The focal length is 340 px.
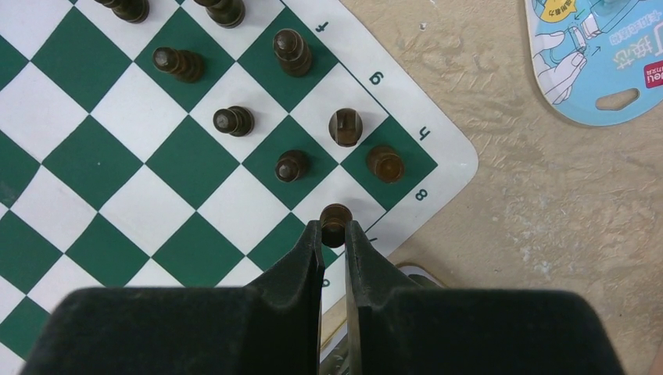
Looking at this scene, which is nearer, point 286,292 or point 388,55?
point 286,292

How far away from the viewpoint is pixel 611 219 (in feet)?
0.62

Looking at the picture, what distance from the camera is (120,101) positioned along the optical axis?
174 millimetres

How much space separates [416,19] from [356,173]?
0.271 feet

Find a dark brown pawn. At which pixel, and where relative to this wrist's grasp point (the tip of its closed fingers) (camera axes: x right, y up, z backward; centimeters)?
(335, 217), offset (0.0, 0.4, -0.8)

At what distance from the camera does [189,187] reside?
0.601 feet

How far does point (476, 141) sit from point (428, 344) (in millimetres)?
168

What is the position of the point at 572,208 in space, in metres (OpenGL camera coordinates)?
(0.131, -0.008, -0.187)

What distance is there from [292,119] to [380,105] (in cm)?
4.6

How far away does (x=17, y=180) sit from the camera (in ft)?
0.60

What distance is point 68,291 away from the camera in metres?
0.20

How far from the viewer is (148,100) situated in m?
0.17

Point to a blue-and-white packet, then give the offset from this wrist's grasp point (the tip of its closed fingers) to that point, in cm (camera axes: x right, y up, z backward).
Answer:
(602, 55), offset (13.5, 8.5, -1.9)

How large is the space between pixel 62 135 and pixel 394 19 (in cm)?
18.3

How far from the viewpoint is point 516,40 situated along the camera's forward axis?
0.557 ft

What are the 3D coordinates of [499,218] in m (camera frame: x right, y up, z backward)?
(0.090, -0.014, -0.188)

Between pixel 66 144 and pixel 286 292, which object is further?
pixel 66 144

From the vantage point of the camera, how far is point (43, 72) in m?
0.17
